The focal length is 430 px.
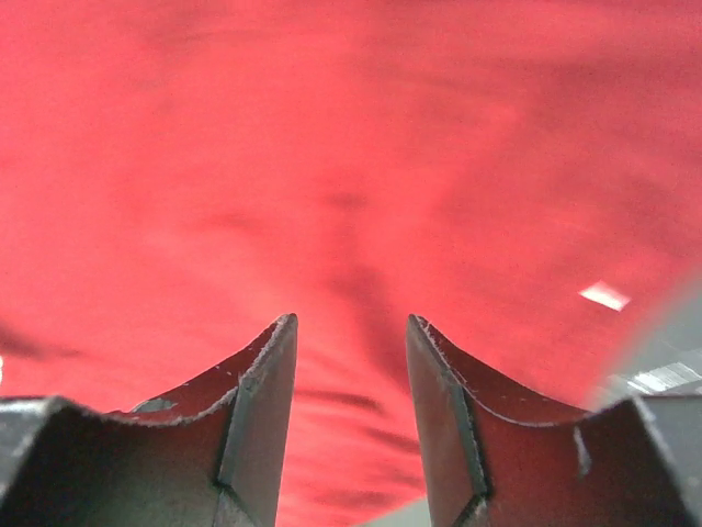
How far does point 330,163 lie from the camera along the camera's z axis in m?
0.188

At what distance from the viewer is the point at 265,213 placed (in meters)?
0.202

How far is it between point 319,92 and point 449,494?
0.152 metres

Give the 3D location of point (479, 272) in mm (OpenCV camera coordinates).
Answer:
(59, 2, 204)

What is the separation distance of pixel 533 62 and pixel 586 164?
0.048 metres

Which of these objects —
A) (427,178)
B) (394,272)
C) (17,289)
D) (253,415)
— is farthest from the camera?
(17,289)

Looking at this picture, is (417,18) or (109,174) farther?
(109,174)

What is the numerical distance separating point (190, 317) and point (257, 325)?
0.119 ft

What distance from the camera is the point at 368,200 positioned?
0.193 m

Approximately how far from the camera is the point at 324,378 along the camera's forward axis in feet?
0.781

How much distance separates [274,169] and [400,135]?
2.27 inches

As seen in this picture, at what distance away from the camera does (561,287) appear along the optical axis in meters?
0.205

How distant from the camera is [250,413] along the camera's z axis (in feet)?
0.278

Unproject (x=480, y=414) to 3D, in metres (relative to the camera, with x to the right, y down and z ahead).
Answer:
(0.020, 0.023, 0.067)

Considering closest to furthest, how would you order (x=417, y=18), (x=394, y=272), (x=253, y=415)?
1. (x=253, y=415)
2. (x=417, y=18)
3. (x=394, y=272)

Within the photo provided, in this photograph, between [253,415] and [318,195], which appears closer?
[253,415]

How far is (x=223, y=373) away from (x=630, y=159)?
0.595 feet

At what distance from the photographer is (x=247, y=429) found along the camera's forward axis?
0.269ft

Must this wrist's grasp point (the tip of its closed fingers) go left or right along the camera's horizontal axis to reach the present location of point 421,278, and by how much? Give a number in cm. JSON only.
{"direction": "right", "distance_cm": 3.4}

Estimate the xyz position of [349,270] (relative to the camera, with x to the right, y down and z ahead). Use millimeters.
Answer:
(-3, 1, 209)

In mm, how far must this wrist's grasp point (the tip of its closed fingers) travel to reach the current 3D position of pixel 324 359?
91

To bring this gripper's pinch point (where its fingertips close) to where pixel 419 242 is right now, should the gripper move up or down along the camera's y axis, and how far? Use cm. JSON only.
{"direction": "up", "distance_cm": 3.1}

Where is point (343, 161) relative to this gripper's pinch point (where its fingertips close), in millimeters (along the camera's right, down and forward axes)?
(-3, -66, 38)

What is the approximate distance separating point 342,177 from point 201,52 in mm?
77

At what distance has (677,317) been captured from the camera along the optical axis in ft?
0.686

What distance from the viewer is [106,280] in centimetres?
22.3
